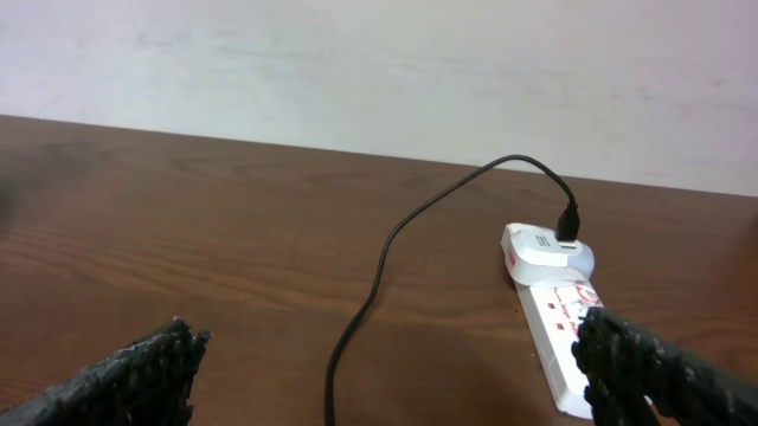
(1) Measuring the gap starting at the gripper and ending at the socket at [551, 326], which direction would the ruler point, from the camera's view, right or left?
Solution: Right.
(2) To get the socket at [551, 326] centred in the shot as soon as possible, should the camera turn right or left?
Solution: Right.
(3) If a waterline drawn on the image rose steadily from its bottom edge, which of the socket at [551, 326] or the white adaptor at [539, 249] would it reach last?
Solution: The white adaptor.
